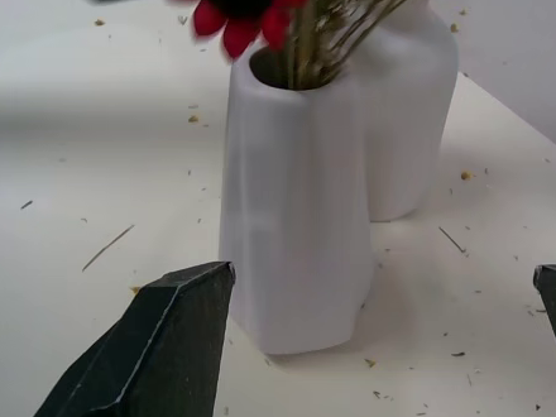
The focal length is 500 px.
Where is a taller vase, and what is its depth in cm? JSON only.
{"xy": [295, 219], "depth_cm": 18.0}
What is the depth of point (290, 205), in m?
0.18
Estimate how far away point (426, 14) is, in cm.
23.0
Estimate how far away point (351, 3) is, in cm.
14.8
